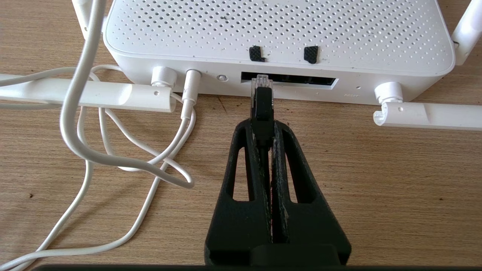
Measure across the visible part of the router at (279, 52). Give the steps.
Actual size ≈ 20.1 cm
Opposite edges: (110, 52), (454, 52)
Size in the image = 454 - 110 = 344 px
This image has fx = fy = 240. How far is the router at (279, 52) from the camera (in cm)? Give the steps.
Distance from the camera = focal length × actual size / size in the image = 240 × 20.1 / 344 = 14.0 cm
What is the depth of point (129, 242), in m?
0.133
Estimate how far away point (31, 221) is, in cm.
13.5
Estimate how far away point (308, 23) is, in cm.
14.7
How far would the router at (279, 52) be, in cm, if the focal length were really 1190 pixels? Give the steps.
Distance from the camera = focal length × actual size / size in the image = 1190 × 20.1 / 344 = 69.5 cm
